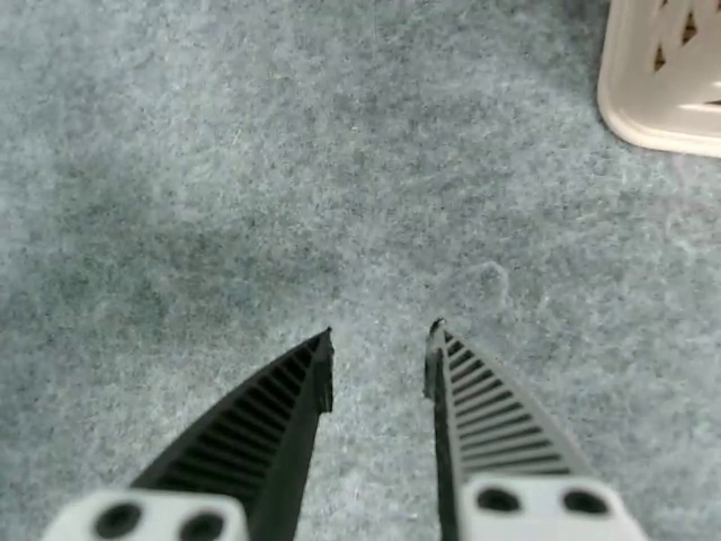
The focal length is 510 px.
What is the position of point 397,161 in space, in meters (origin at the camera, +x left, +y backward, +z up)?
(-0.012, -0.172, 0.036)

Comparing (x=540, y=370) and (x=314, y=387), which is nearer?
(x=314, y=387)

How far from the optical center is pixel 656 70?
0.136m

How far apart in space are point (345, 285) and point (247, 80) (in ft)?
0.262

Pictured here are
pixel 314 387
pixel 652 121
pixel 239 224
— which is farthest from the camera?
pixel 239 224

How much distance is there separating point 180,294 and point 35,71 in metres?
0.101

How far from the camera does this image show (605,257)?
16.3 centimetres

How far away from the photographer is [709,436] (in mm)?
158

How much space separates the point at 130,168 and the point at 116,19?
55 mm

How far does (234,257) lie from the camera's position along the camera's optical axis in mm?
177

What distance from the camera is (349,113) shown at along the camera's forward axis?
0.174m

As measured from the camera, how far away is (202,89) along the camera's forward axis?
18.1 centimetres

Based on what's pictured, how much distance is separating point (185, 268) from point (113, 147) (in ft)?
0.170

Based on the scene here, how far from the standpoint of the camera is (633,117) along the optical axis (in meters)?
0.155

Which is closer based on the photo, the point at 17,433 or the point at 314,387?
the point at 314,387

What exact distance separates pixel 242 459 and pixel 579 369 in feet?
0.385

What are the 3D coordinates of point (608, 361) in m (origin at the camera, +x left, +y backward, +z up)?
(-0.079, -0.162, -0.029)

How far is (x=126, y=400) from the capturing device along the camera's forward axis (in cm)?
17.9

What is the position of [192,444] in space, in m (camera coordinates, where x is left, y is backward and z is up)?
(0.029, -0.087, -0.030)

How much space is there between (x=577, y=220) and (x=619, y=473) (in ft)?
0.265

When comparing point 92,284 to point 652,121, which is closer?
point 652,121

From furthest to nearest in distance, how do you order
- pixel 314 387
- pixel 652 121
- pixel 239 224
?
1. pixel 239 224
2. pixel 652 121
3. pixel 314 387

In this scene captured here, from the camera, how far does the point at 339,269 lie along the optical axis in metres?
0.172
